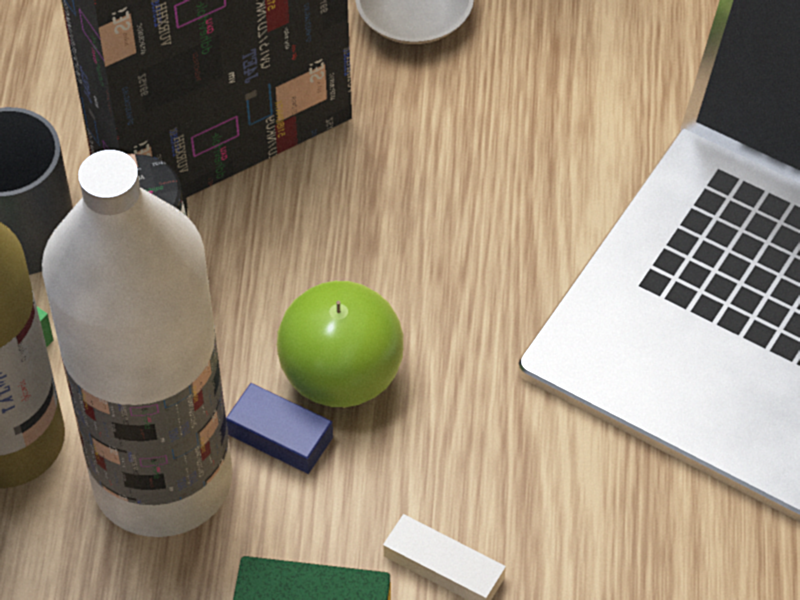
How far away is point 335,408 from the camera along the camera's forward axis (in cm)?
151.2

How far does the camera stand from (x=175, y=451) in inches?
54.48

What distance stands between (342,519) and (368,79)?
34.7cm

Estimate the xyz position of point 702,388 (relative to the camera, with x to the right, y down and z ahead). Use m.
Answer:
(0.190, 0.056, 1.504)

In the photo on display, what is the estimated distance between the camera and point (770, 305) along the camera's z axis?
5.046 feet

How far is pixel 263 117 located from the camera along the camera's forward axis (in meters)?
1.583

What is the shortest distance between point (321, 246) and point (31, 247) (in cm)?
19.0

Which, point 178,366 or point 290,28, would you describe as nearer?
point 178,366

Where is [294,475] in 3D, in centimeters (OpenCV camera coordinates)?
(-6.6, 10.9, 148.5)

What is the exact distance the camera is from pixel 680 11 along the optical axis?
5.556ft

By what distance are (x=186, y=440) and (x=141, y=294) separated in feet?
0.482

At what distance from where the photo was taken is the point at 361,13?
65.59 inches

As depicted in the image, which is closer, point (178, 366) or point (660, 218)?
point (178, 366)

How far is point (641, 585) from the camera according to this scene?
1441 mm

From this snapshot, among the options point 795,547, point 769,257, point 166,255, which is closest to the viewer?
point 166,255

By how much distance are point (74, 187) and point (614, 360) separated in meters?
0.385

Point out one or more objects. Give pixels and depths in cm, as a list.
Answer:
- block (443, 560): 143.5 cm

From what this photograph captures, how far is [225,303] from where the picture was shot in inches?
61.30
